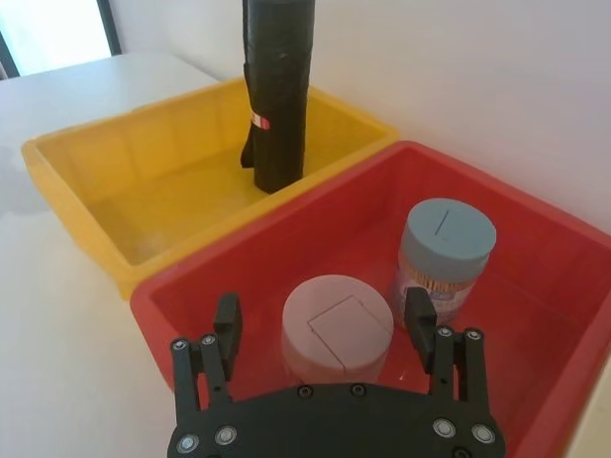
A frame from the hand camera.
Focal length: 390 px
What is the true 3D distance from the pink-lidded jar @ x=337, y=326 to the surface at x=336, y=375?
0.8in
What is the true 3D distance from the surface at x=359, y=341 to the surface at x=20, y=171?
14.8in
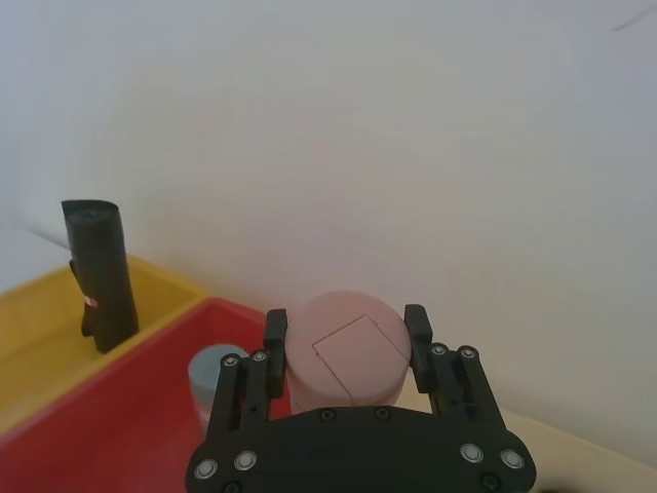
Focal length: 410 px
What is the true 3D distance from the jar @ x=343, y=354 to the surface at x=113, y=197?
19.3in
What is the true 3D distance from the surface at x=425, y=245 to the surface at x=115, y=320?
12.5in
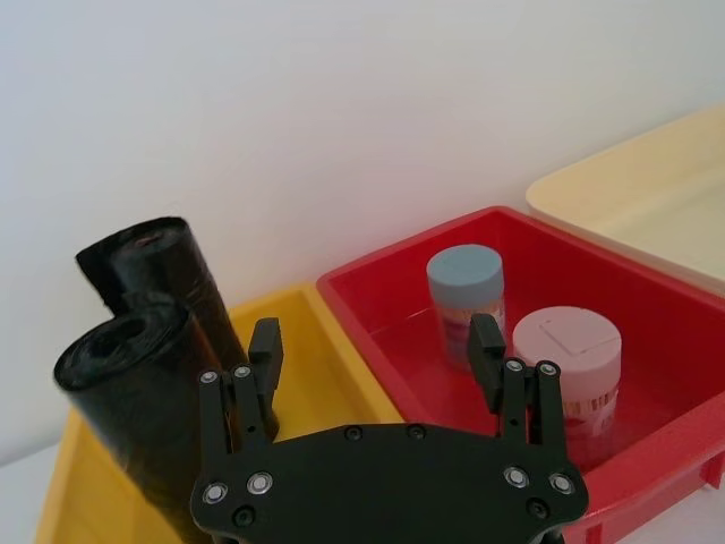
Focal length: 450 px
What is the true 3D distance from the garbage bag @ x=119, y=391 to the surface at x=36, y=85?
9.1in
What is the true 3D distance from the surface at x=515, y=422 to the surface at x=385, y=201?
11.4in
